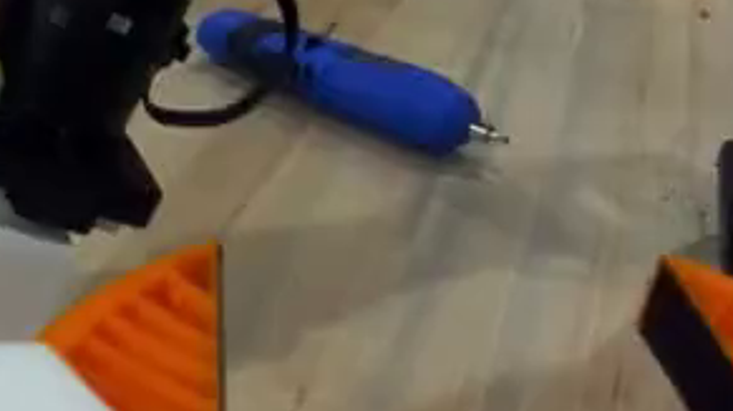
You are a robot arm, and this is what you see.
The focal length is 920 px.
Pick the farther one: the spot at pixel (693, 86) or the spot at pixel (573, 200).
the spot at pixel (693, 86)
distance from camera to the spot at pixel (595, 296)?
478 millimeters
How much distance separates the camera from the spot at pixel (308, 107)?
611 millimeters
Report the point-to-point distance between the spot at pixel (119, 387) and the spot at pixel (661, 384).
335 millimeters
